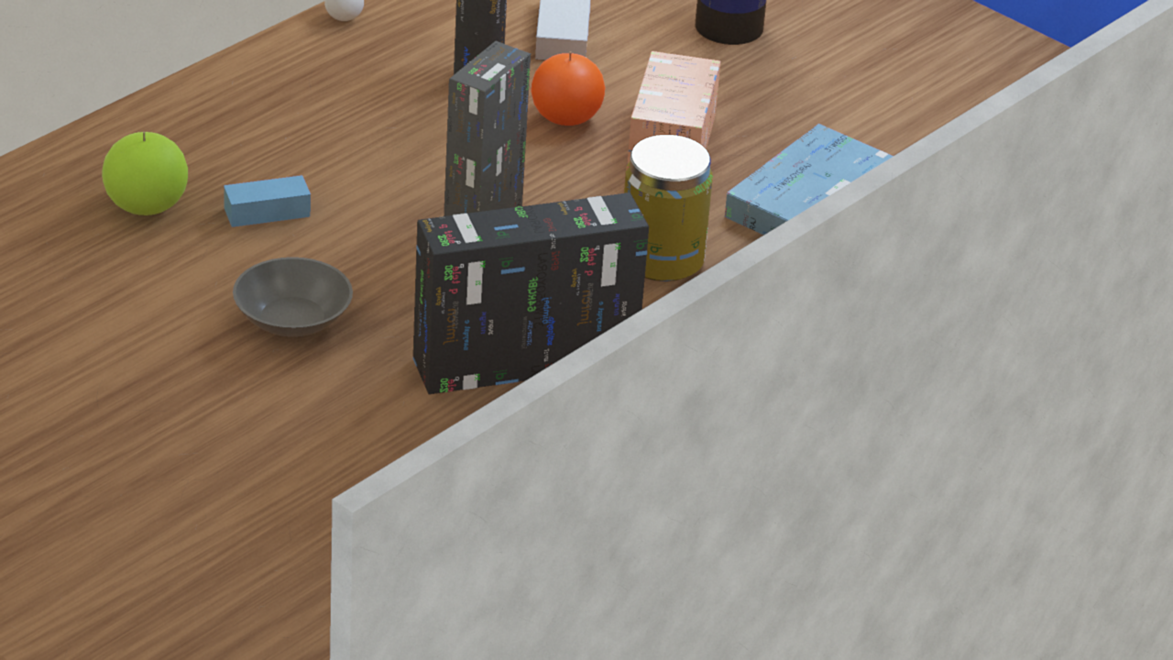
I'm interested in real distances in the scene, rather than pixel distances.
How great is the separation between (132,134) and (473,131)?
1.150 feet

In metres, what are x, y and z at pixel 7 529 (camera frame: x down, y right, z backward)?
(0.174, -0.504, -2.820)

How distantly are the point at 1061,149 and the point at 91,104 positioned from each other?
2.489 metres

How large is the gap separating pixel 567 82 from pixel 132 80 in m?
1.840

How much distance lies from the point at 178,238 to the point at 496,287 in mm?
396

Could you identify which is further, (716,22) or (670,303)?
(716,22)

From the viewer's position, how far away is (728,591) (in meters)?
2.692

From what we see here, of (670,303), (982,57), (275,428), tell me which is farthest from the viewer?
(982,57)

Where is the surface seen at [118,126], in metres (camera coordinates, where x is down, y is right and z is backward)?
(-0.210, -0.482, -3.338)

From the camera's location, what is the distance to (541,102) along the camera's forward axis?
3.355m

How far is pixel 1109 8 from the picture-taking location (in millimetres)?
3511

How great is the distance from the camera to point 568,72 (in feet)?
10.969

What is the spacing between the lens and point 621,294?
3005mm

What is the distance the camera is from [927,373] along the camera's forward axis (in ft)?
9.158

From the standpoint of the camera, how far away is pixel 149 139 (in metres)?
3.181

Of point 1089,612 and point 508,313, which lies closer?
point 508,313

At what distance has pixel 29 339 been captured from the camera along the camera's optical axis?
303.9cm

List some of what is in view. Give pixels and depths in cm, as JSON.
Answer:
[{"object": "box", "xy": [487, 132], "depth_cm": 311.5}]
